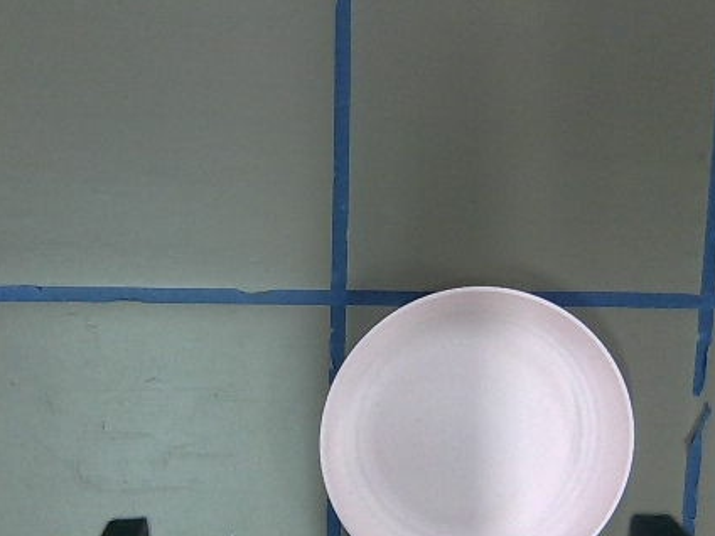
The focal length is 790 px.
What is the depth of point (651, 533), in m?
0.135
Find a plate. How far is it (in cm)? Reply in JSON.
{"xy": [479, 432], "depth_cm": 51.8}
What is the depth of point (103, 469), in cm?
51.7
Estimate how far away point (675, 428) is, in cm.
52.5
